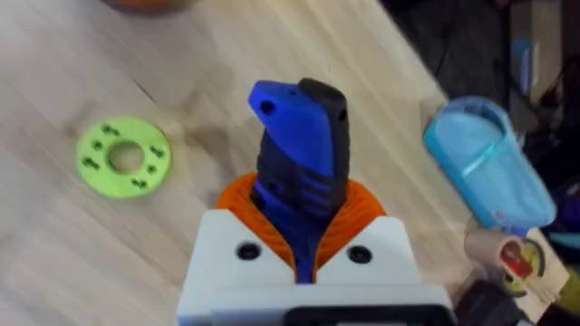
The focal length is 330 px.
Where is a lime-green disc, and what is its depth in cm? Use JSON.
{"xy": [125, 129], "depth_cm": 35.3}
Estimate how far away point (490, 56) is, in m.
1.830
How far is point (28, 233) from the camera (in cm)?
34.7
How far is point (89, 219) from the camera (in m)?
0.365
